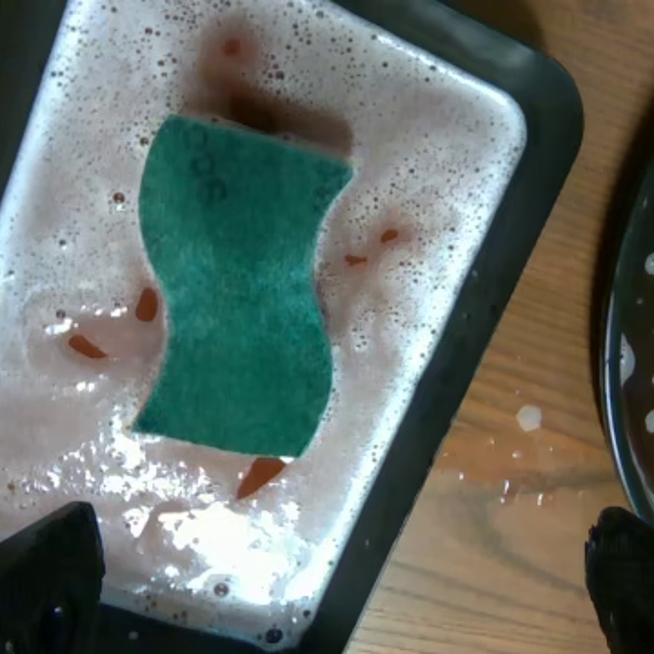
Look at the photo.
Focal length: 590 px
fingertip plane to the sponge near column 237, row 289:
120 millimetres.
the sponge near column 237, row 289 side relative to gripper (left/right):
Left.
